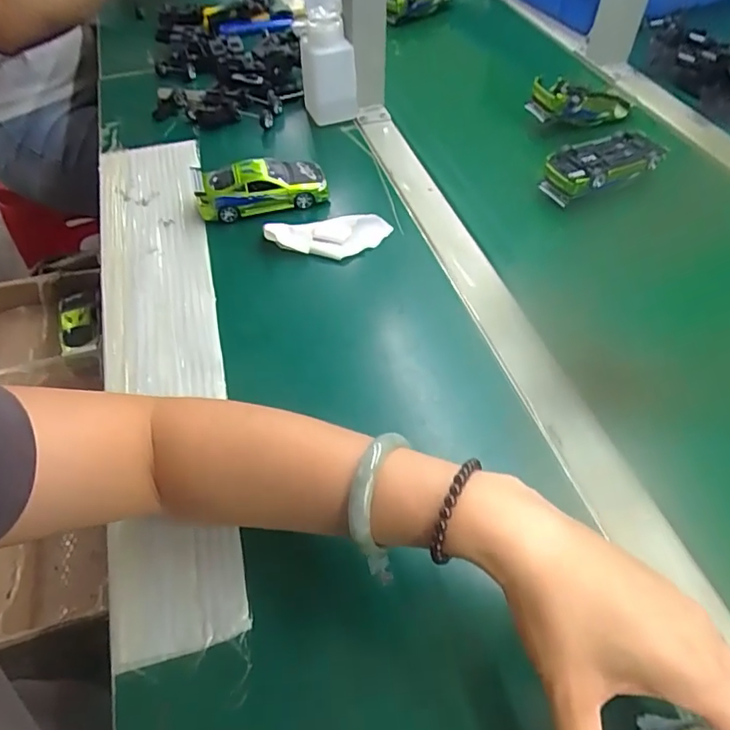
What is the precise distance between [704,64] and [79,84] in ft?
3.529

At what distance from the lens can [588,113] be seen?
23.86 inches

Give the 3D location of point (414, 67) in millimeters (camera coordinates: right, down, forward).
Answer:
(86, -511, 904)

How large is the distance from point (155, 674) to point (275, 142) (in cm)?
57.6

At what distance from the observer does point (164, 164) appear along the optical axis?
621 millimetres

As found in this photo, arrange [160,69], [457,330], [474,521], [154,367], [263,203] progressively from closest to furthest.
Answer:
[474,521], [154,367], [457,330], [263,203], [160,69]

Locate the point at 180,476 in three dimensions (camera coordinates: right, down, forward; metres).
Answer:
(-0.103, 0.062, 0.289)

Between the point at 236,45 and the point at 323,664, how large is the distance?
763 millimetres

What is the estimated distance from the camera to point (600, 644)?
0.693ft

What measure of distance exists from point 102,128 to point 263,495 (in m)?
0.567

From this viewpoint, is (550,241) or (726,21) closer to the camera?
(550,241)

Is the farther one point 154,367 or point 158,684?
point 154,367

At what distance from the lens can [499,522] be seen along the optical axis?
23.2cm

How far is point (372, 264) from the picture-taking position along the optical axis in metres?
0.482

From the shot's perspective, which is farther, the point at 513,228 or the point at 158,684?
the point at 513,228

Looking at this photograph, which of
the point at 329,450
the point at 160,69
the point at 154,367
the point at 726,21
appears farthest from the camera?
the point at 726,21

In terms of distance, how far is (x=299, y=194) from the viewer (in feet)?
1.702

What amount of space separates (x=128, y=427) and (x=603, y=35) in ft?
2.570

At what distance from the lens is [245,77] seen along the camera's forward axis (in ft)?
2.142

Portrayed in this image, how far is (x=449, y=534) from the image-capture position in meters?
0.236

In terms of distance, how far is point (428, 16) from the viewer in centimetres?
82.1

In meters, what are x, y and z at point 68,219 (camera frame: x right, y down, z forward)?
(-0.621, -0.305, 1.092)

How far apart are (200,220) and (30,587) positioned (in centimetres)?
39.7
